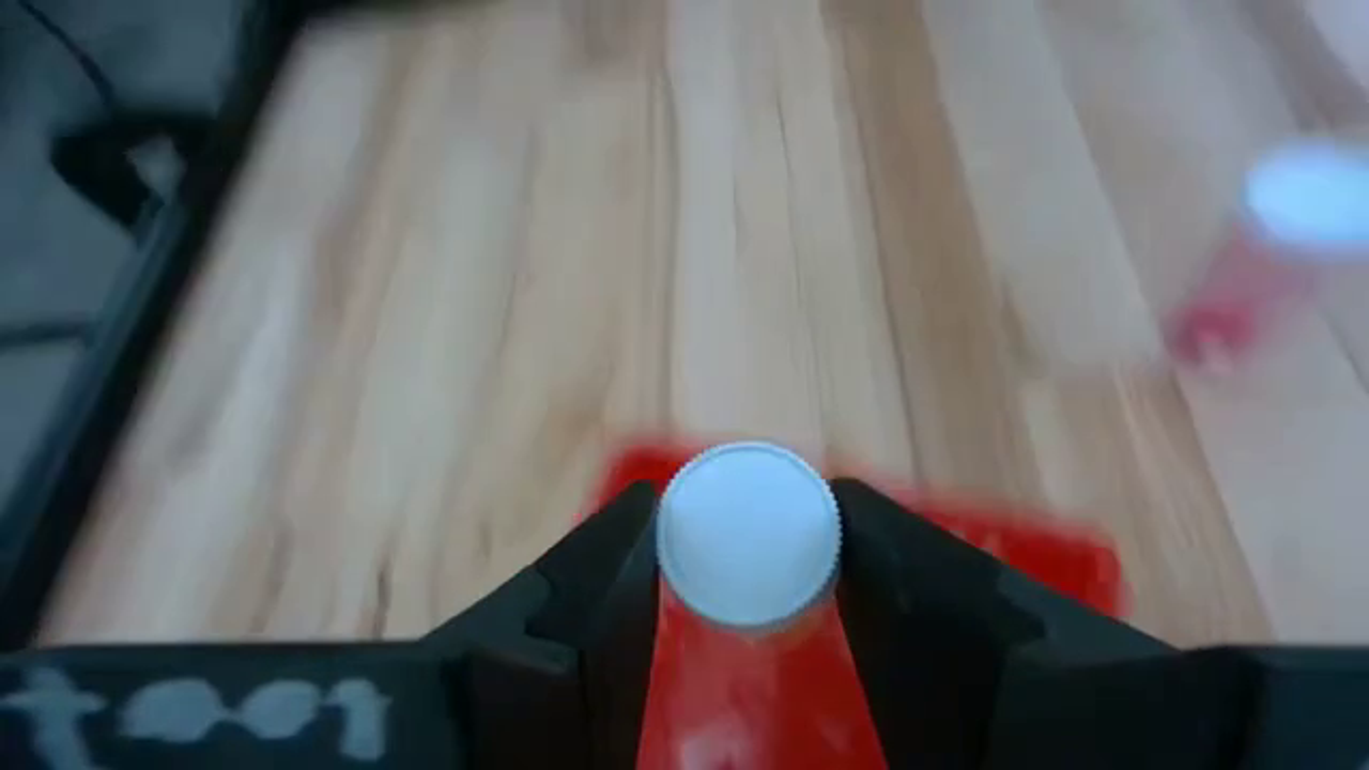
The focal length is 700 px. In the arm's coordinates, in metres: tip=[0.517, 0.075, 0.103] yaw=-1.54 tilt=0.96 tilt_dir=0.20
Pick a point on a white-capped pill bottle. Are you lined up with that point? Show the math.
White-capped pill bottle: at (747, 533)
Spot straight below the gripper: (754, 514)
Error right in the image ~ 0.000 m
Error up in the image ~ -0.008 m
Image right, in the arm's axes = (cos(yaw), sin(yaw)) = (cos(-1.54), sin(-1.54)) = (0.031, -1.000)
Image up, in the arm's axes = (-sin(yaw), cos(yaw)) = (1.000, 0.031)
Move = error right * image right + error up * image up = 0.000 * (0.031, -1.000) + (-0.008) * (1.000, 0.031) = (-0.008, 0.000) m
New position = tip + move = (0.517, 0.075) + (-0.008, 0.000) = (0.509, 0.075) m
Distance to move = sqrt((-0.008)**2 + 0.000**2) = 0.008 m
Lined up (within 0.02 m)? 0.008 < 0.02, so yes
